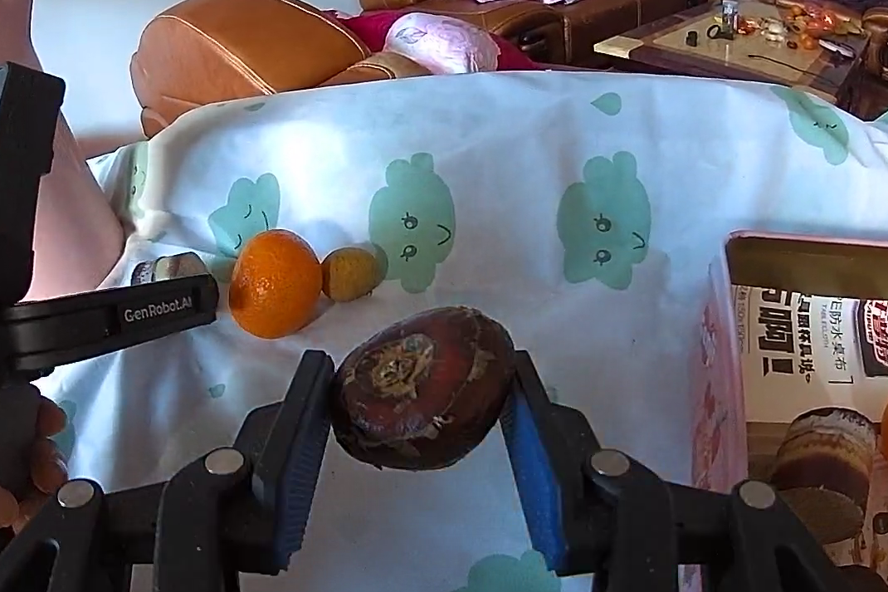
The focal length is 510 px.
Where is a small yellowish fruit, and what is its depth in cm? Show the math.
Pixel: (353, 274)
Opposite edges: (352, 246), (354, 299)
Size in pixels = sqrt((354 - 352)^2 + (299 - 246)^2) = 53 px
Real size: about 2.4 cm
Distance from the camera = focal length * real size / size in pixels = 510 * 2.4 / 53 = 23.1 cm
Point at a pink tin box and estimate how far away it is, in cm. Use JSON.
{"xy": [722, 368], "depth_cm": 12.2}
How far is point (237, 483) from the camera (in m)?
0.068
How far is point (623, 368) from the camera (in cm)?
17.3
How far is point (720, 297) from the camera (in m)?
0.138
